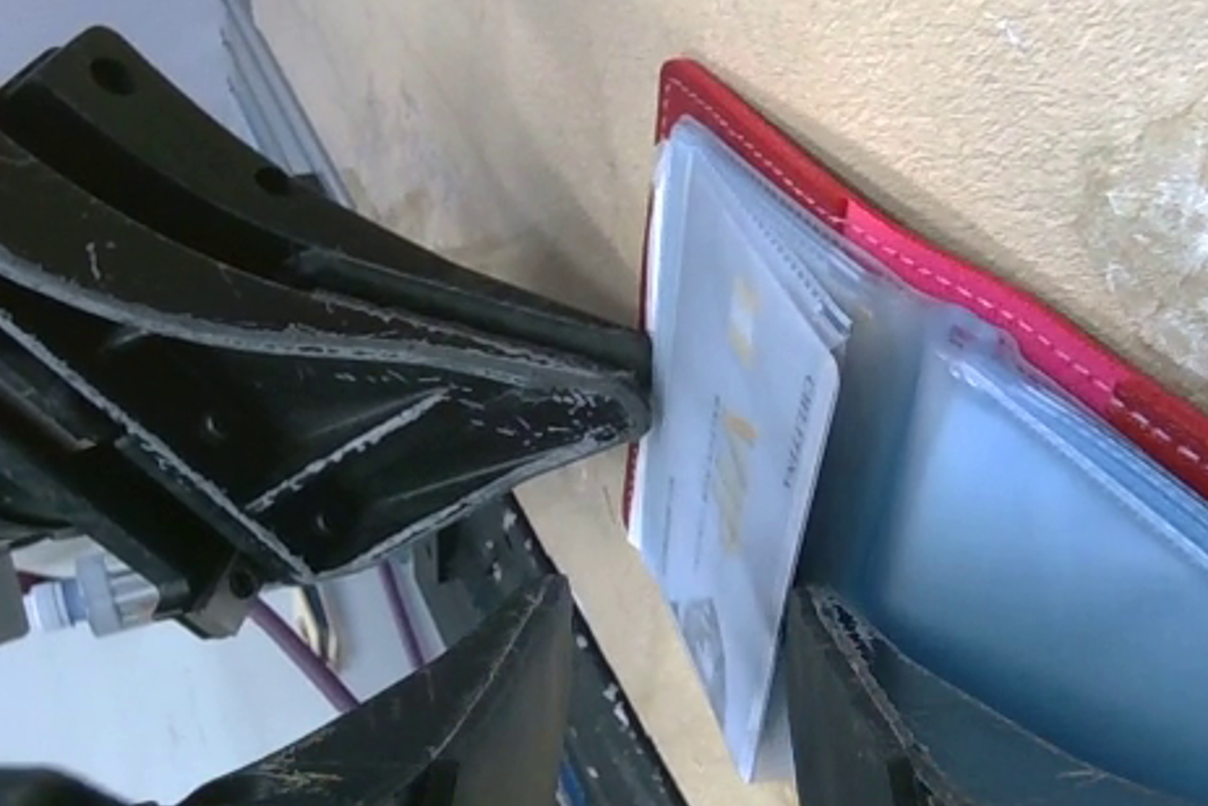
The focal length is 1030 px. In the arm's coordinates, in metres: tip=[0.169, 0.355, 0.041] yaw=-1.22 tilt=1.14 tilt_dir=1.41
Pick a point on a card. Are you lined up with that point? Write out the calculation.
Card: at (742, 436)
Spot straight below the gripper: (749, 577)
Gap right in the picture ≈ -0.003 m
Gap up in the picture ≈ 0.022 m
Picture right, in the arm's axes = (cos(yaw), sin(yaw)) = (cos(-1.22), sin(-1.22)) = (0.344, -0.939)
Picture up, in the arm's axes = (-sin(yaw), cos(yaw)) = (0.939, 0.344)
Move = gap right × picture right + gap up × picture up = -0.003 × (0.344, -0.939) + 0.022 × (0.939, 0.344) = (0.020, 0.010) m
New position = tip + move = (0.169, 0.355) + (0.020, 0.010) = (0.189, 0.365) m
Length of the move = √(0.020² + 0.010²) = 0.022 m
Lined up (within 0.02 m)? 0.022 ≥ 0.02, so no
